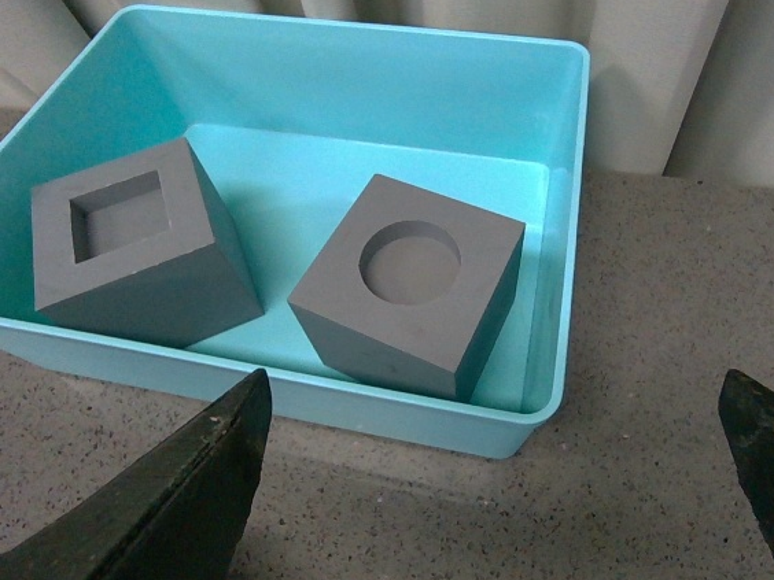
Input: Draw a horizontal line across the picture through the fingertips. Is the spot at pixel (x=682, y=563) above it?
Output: no
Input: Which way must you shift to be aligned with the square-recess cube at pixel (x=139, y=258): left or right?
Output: left
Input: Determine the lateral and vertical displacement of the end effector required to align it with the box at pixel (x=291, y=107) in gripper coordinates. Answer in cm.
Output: 12 cm left / 4 cm down
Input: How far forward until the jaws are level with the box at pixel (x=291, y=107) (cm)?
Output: 34 cm
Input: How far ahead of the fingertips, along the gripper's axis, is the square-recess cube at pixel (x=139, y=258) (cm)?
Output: 16 cm
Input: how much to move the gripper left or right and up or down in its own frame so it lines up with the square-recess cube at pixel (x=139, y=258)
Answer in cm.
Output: 16 cm left / 7 cm down
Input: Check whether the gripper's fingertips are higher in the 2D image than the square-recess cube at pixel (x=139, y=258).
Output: no
